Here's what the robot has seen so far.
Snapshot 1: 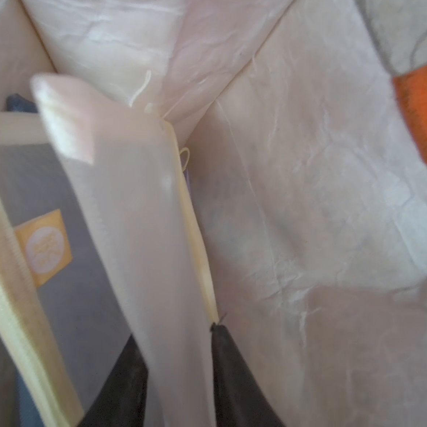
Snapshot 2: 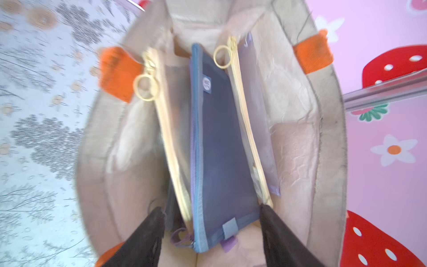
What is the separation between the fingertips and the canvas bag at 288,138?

0.194 meters.

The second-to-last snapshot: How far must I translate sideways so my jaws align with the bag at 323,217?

Right 0.088 meters.

